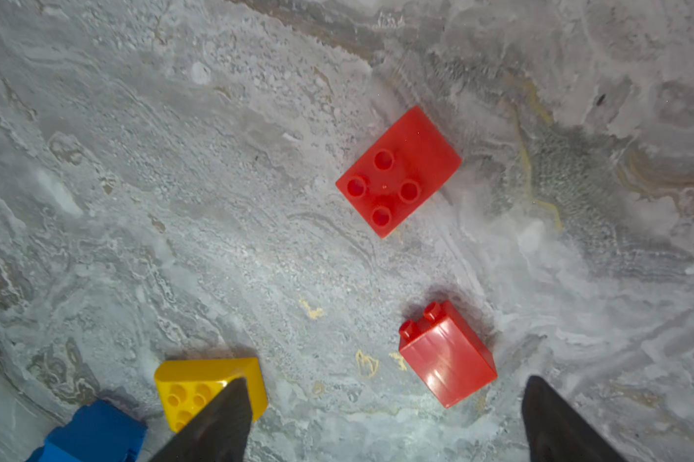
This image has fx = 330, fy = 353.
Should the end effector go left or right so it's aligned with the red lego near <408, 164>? right
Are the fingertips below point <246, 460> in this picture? no
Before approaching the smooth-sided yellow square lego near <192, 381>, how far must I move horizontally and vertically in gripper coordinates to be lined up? left by 4.1 in; down by 3.0 in
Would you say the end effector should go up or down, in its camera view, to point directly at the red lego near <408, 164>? up
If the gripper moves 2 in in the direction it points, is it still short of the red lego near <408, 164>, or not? yes
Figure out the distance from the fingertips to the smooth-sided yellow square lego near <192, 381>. ~5.6 in
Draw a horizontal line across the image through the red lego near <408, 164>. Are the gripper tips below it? yes
